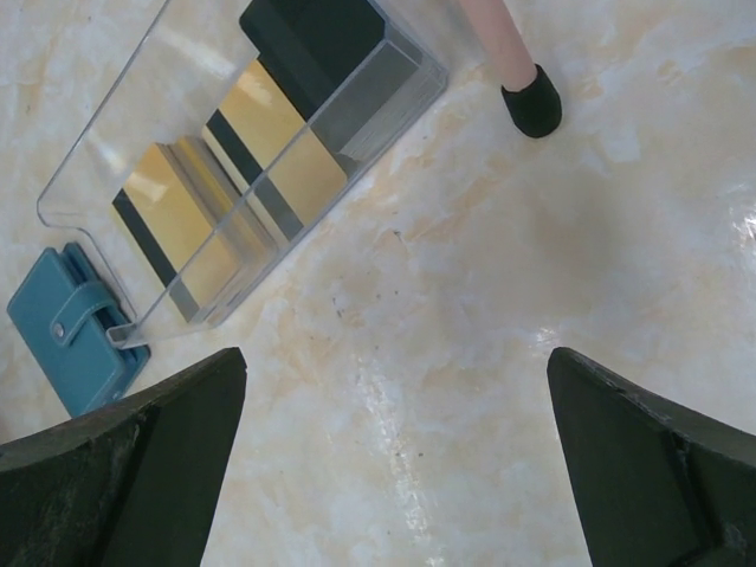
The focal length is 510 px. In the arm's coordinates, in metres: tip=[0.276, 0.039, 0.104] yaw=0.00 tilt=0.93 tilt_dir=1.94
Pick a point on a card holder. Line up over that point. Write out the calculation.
Card holder: at (63, 307)
Where the gripper would land: (489, 327)
Error right in the image ≈ -0.274 m
Error up in the image ≈ 0.002 m
Image right, in the arm's axes = (cos(yaw), sin(yaw)) = (cos(0.00), sin(0.00)) = (1.000, 0.000)
Image up, in the arm's axes = (-sin(yaw), cos(yaw)) = (0.000, 1.000)
Move = error right · image right + error up · image up = -0.274 · (1.000, 0.000) + 0.002 · (0.000, 1.000) = (-0.274, 0.002) m
Goal = tip + move = (0.276, 0.039) + (-0.274, 0.002) = (0.002, 0.041) m
Distance to move = √((-0.274)² + 0.002²) = 0.274 m
Already lined up (within 0.02 m)? 0.274 ≥ 0.02, so no
